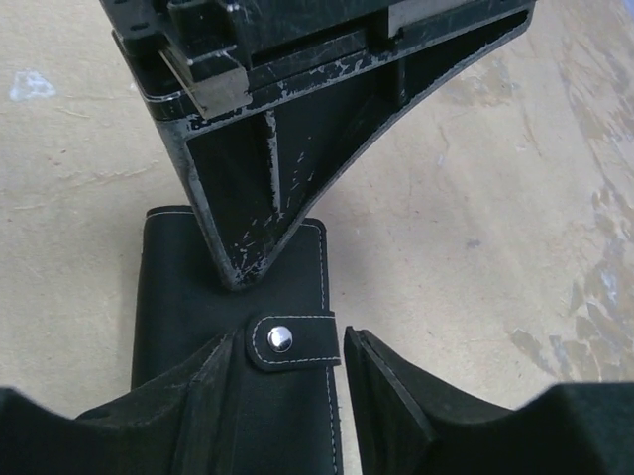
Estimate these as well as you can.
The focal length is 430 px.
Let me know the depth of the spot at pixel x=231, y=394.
Approximately 11.4 cm
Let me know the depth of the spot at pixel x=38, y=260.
Approximately 16.0 cm
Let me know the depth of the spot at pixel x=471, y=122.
Approximately 28.5 cm
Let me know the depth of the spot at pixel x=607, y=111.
Approximately 35.4 cm
